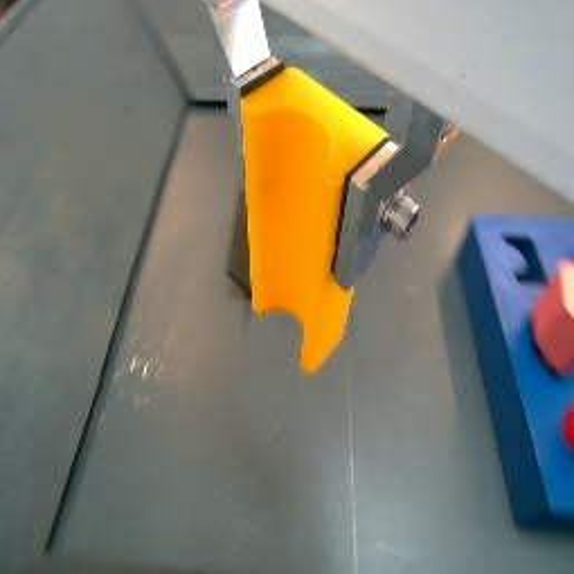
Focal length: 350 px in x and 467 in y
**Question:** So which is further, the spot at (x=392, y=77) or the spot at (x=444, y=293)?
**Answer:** the spot at (x=444, y=293)

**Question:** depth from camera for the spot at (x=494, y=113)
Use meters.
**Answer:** 0.065 m

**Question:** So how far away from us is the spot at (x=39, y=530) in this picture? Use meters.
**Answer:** 0.279 m

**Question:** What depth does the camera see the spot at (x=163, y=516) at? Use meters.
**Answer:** 0.297 m

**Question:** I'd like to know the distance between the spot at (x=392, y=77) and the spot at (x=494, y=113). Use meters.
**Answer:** 0.022 m

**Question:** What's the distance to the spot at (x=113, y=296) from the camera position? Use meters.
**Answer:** 0.383 m

